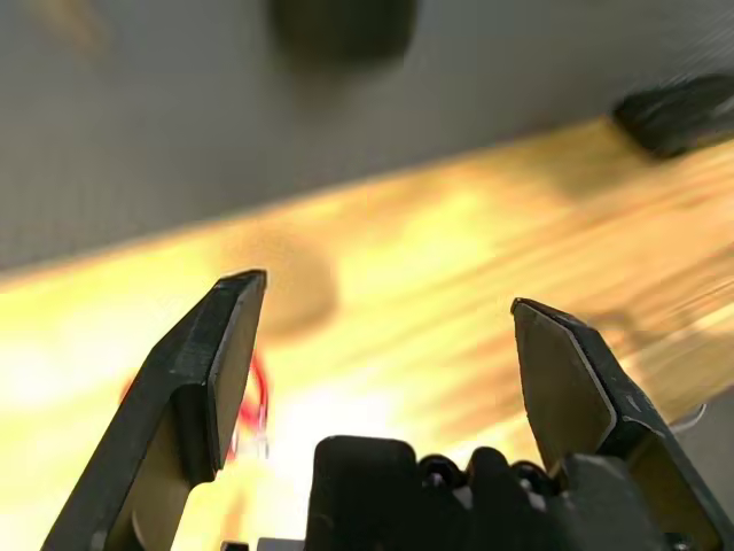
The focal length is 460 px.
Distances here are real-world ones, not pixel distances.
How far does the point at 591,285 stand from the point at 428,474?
34.7 centimetres

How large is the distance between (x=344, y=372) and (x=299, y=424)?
0.046 metres

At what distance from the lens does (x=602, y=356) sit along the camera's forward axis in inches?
3.60

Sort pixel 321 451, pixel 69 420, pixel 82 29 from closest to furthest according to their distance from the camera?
pixel 321 451 → pixel 82 29 → pixel 69 420

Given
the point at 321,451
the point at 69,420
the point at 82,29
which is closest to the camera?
the point at 321,451

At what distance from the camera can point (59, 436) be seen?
286 mm

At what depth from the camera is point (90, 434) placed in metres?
0.286

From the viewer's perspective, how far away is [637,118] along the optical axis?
0.456m

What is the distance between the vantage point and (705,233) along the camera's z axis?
0.401m

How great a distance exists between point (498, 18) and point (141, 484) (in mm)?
356

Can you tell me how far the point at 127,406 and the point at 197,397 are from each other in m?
0.011

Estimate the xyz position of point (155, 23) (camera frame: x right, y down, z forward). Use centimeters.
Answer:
(-10.2, -12.5, 22.2)

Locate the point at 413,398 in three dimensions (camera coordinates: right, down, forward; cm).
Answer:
(3.4, 8.2, 30.9)

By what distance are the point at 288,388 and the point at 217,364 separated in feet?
0.770

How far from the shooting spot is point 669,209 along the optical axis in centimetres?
41.0

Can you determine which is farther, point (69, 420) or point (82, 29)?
point (69, 420)

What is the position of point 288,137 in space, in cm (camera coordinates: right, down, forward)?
(-5.4, -10.0, 32.4)

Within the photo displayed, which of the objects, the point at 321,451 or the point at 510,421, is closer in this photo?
the point at 321,451

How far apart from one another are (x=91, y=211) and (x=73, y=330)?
8.9cm

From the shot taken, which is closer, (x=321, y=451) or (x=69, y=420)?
(x=321, y=451)

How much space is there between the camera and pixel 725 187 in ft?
1.412

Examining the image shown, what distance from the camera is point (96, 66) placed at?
0.225m

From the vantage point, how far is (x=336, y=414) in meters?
0.301
